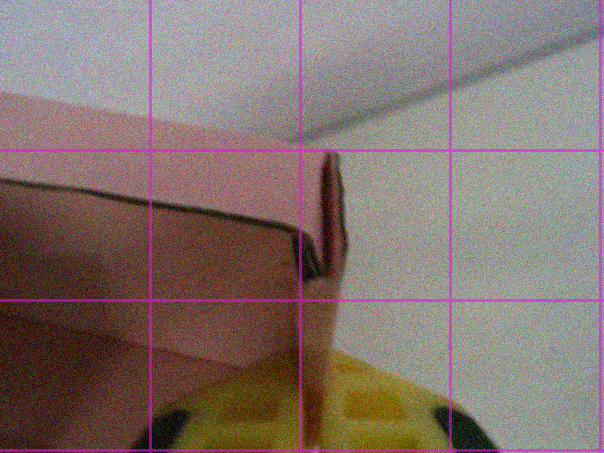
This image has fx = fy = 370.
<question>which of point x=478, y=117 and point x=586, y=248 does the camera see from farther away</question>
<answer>Point x=478, y=117.</answer>
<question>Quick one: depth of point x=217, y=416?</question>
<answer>6 cm.</answer>
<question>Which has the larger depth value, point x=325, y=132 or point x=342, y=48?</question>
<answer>Point x=325, y=132.</answer>
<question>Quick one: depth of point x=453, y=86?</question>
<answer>39 cm.</answer>
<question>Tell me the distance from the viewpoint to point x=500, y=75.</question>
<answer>37 cm.</answer>
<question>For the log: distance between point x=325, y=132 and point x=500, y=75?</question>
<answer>19 cm.</answer>
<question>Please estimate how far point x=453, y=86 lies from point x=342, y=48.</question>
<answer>13 cm.</answer>
